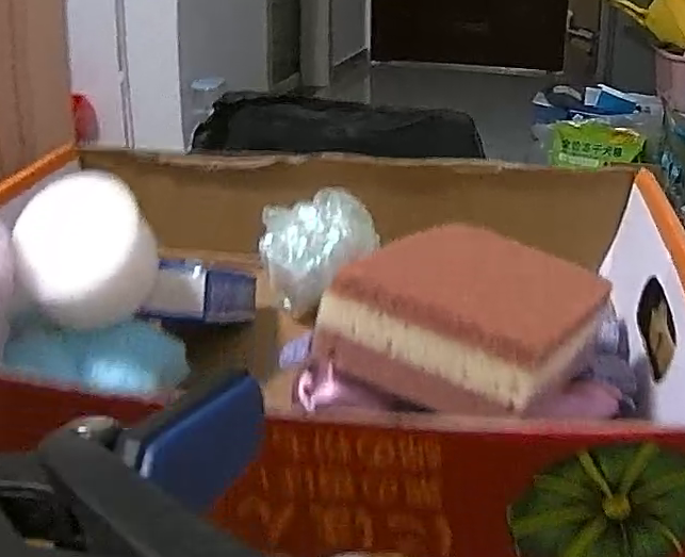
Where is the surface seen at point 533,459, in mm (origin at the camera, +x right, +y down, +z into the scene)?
(50, 50, 207)

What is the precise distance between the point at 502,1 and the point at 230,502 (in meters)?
4.634

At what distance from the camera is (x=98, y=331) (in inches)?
12.53

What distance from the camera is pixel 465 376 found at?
225 millimetres

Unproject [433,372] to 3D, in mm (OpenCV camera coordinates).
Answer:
(26, 27, 230)

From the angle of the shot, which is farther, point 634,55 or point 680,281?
point 634,55

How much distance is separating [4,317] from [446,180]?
0.238m

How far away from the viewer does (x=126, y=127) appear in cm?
290.9

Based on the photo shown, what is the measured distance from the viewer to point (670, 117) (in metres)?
2.300

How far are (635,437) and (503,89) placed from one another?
422.3 centimetres

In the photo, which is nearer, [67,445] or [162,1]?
[67,445]

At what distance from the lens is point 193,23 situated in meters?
2.806

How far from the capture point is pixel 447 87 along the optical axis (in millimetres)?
4288

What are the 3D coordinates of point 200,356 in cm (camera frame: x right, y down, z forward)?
(-6.7, 3.7, 37.1)

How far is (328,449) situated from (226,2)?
3055 mm

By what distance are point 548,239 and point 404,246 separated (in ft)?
0.555

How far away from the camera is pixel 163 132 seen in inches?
113.52

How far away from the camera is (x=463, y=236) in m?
0.299

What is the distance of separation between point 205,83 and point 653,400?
285.1cm

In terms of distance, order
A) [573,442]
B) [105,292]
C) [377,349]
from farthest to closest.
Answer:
[105,292] → [377,349] → [573,442]

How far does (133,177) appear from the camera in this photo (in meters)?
0.452

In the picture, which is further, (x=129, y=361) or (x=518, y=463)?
(x=129, y=361)

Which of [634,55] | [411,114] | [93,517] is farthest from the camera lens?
[634,55]
